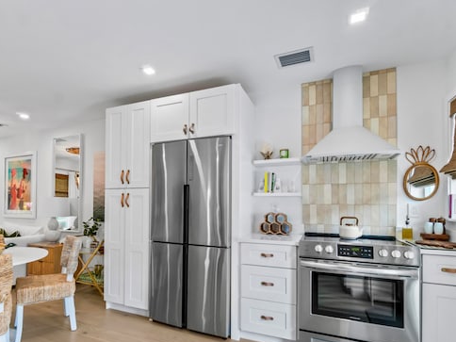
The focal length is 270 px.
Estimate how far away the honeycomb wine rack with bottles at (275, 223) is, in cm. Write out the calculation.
Edges: (259, 225), (292, 225)
Physical size ≈ 35.7 cm
Size in pixels = 292 - 259 = 33 px
Depth = focal length * physical size / size in pixels = 270 * 35.7 / 33 = 292.1 cm
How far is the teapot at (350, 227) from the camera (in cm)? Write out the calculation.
Edges: (350, 216), (350, 239)
Physical size ≈ 21.7 cm
Size in pixels = 239 - 216 = 23 px
Depth = focal length * physical size / size in pixels = 270 * 21.7 / 23 = 254.7 cm
